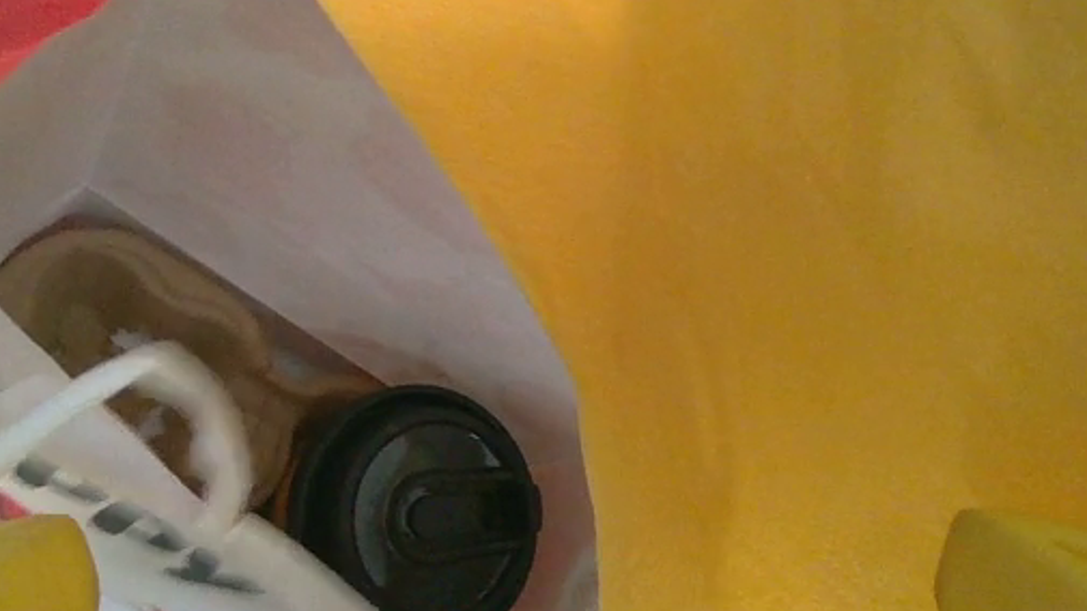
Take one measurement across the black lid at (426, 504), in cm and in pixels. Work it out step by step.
Actual size ~ 8.5 cm
Edges: (328, 420), (522, 587)
Size in the image = sqrt((522 - 328)**2 + (587 - 420)**2) = 256 px
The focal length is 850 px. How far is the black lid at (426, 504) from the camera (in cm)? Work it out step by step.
Depth = focal length * actual size / size in the image = 850 * 8.5 / 256 = 28.2 cm
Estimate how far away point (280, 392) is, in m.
0.34
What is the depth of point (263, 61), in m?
0.21
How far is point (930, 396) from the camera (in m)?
0.11
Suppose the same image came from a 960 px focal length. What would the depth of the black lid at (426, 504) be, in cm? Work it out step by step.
Depth = focal length * actual size / size in the image = 960 * 8.5 / 256 = 31.9 cm
